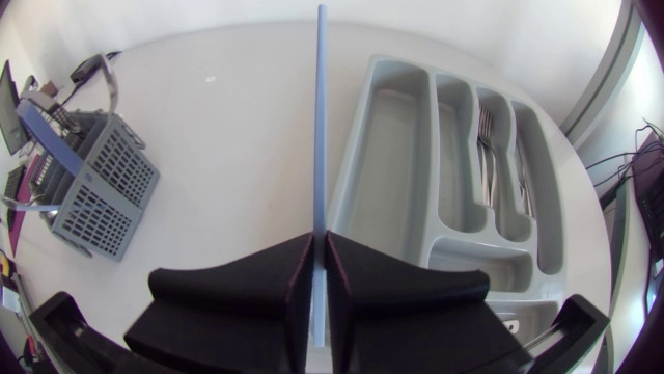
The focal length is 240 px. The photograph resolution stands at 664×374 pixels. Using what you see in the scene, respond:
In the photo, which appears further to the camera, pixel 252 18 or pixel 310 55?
pixel 252 18

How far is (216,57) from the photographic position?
0.436m

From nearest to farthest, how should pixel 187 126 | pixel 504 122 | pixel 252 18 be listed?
pixel 504 122 → pixel 187 126 → pixel 252 18

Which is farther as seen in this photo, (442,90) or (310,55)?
(310,55)

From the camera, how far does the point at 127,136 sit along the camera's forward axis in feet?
0.650

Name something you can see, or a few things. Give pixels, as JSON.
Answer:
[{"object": "thin blue stick", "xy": [319, 136]}]

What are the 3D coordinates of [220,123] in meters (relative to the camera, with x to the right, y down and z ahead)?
(-0.150, -0.076, 0.319)

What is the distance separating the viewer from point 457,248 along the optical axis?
0.594ft

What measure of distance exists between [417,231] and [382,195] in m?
0.063

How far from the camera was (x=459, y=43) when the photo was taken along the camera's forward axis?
45.5cm

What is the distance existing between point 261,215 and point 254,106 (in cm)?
17.6

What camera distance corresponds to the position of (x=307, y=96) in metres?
0.340

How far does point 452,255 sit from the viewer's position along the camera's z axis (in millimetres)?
190

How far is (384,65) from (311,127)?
0.135 metres

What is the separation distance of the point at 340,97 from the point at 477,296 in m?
0.331

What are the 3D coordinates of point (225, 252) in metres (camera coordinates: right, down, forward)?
(-0.099, 0.080, 0.219)

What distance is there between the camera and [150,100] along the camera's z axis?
37.5cm

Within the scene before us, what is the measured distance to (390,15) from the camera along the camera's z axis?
1.490ft
